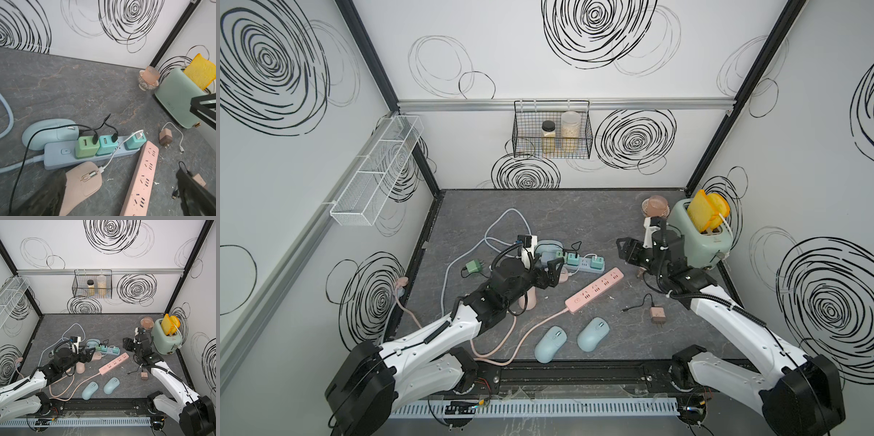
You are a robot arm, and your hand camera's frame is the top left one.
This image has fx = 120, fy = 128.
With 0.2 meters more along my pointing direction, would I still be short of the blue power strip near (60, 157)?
Nope.
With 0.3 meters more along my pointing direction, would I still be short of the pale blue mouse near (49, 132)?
Nope.
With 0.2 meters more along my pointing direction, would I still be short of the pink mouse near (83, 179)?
Nope.
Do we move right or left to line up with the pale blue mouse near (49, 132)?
Left.
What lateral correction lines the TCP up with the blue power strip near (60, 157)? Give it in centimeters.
11.8 centimeters to the left.
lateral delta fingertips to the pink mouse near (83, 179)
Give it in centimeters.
6.9 centimeters to the left.
